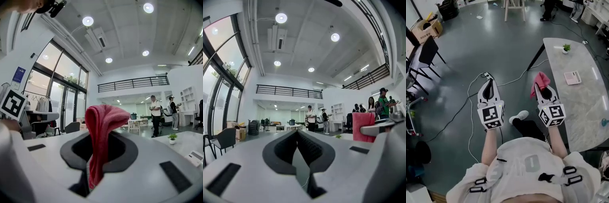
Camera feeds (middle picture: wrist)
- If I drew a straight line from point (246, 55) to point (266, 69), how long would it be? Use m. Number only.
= 2.10
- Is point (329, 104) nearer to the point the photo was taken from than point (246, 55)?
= No
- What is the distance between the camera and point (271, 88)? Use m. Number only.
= 4.03
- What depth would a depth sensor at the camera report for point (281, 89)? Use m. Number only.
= 4.36
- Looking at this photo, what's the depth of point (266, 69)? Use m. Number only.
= 4.02
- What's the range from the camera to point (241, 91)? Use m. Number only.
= 2.27
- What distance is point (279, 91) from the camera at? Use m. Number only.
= 4.26
